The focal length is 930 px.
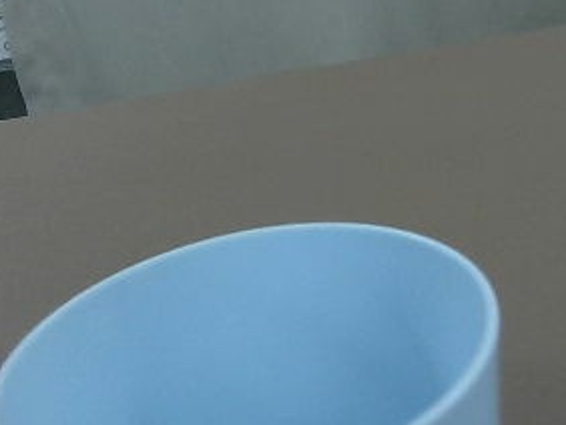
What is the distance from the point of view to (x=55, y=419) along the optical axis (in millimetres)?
153

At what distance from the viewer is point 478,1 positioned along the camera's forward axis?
1.093m

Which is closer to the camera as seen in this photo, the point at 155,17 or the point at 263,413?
the point at 263,413

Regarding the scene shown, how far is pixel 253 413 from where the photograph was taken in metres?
0.179

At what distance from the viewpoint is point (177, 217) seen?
0.403 meters

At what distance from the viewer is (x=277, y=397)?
0.178 m

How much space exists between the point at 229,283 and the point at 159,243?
0.697ft

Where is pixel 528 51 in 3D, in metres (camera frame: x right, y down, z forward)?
(0.137, -0.090, 0.514)

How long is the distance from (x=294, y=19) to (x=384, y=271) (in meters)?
0.978

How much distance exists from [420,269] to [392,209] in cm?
20.9

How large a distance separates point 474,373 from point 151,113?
0.440 meters

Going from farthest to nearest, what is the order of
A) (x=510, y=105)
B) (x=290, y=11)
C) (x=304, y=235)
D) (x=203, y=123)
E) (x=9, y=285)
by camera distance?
1. (x=290, y=11)
2. (x=203, y=123)
3. (x=510, y=105)
4. (x=9, y=285)
5. (x=304, y=235)

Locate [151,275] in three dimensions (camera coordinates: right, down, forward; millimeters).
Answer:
(-24, 11, 170)

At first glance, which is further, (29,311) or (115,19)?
(115,19)

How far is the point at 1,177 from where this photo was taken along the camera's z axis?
502 millimetres

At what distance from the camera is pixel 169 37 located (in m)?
1.134

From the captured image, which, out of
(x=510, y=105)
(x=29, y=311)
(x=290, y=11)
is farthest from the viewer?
(x=290, y=11)

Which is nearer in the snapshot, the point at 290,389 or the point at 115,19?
the point at 290,389

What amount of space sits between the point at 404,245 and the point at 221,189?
26.5 centimetres

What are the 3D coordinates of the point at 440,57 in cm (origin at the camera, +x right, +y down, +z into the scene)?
(9.2, -9.0, 53.6)

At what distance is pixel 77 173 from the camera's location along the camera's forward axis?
1.577 ft

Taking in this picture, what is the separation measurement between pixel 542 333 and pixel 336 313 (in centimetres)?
11.8

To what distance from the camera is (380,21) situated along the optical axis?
110.8 centimetres
